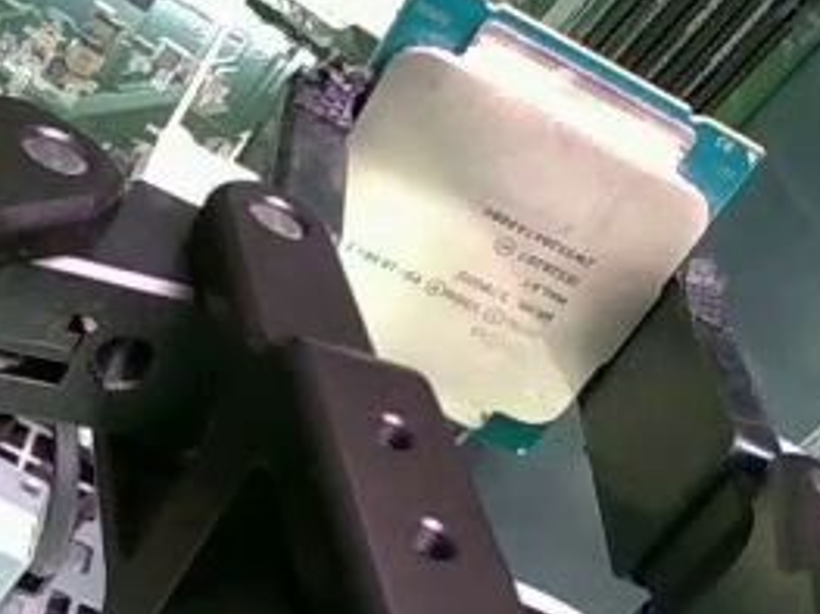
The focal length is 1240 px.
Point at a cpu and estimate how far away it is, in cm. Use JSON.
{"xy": [531, 241], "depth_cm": 14.6}
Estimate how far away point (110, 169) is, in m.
0.109
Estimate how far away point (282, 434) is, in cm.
8.6
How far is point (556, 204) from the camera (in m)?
0.144
